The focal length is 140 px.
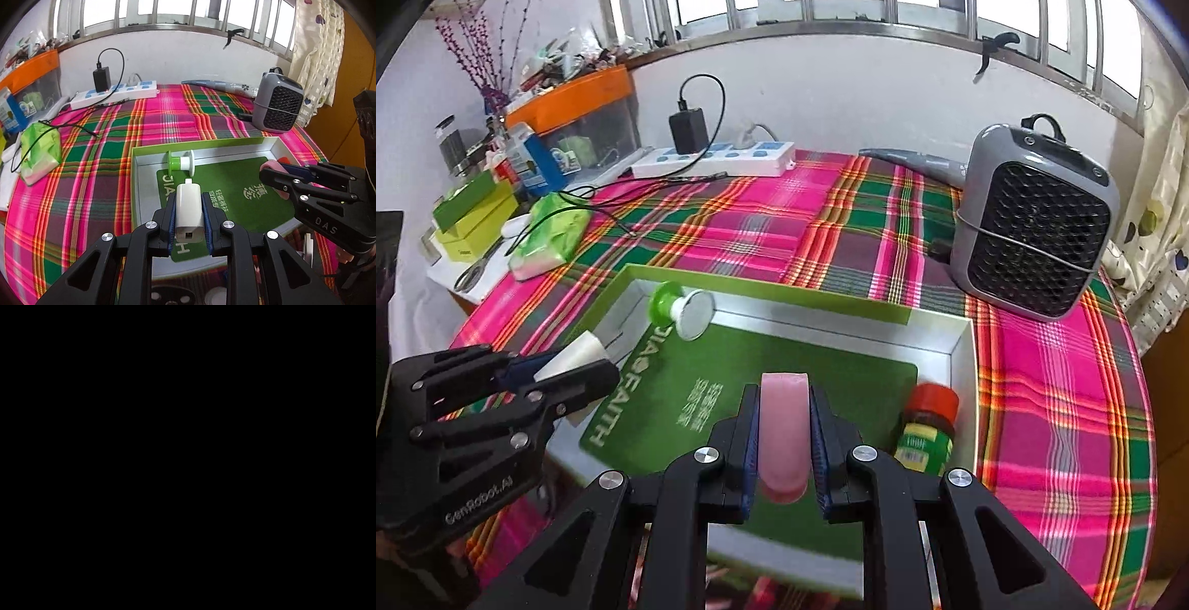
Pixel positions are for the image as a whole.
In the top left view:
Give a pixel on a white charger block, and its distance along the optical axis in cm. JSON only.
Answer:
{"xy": [189, 210], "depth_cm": 9.7}

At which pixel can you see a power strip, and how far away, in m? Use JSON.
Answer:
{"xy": [117, 94], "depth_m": 0.308}

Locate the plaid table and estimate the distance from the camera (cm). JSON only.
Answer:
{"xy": [165, 119], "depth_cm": 26.3}

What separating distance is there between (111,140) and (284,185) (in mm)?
249

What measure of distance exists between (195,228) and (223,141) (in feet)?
0.44

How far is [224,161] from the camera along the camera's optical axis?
0.691ft

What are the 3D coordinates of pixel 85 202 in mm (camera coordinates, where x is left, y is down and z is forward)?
(129, 55, 145)

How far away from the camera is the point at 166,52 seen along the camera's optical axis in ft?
1.38

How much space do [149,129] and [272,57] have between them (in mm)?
708

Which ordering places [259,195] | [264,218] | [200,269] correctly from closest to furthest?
[200,269], [264,218], [259,195]

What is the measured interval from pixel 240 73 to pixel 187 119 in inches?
18.80

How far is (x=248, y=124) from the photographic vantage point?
0.946ft

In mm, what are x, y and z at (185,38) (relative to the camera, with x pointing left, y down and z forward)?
(6, -446, 393)

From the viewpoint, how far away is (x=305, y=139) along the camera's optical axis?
30.4 cm

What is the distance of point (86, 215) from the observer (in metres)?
0.13

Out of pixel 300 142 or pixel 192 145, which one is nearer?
pixel 192 145

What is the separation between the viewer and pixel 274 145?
0.745 ft

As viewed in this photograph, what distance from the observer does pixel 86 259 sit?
4.6 centimetres

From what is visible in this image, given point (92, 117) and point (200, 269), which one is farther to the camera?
point (92, 117)

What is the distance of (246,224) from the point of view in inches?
5.84
